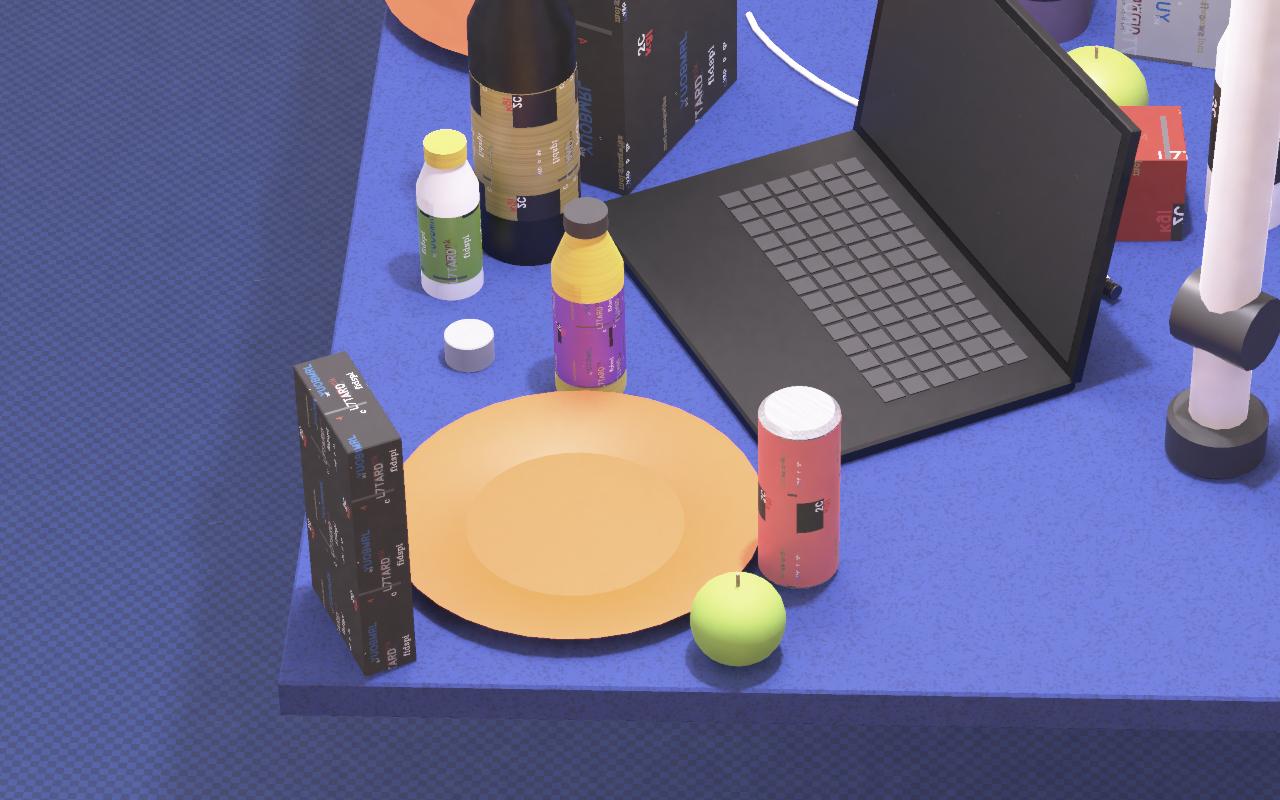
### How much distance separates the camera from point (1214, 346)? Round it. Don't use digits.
Two hundred seventy-eight centimetres

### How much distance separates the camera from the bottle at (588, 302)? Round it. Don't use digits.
Two hundred eighty-six centimetres

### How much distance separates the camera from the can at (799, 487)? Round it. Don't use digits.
Two hundred seventy-one centimetres

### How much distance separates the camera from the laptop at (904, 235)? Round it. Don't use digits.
Three hundred four centimetres

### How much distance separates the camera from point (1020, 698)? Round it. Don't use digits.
Two hundred sixty-nine centimetres

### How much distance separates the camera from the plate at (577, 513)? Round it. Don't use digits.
Two hundred eighty-two centimetres

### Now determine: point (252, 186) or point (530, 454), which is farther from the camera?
Point (252, 186)

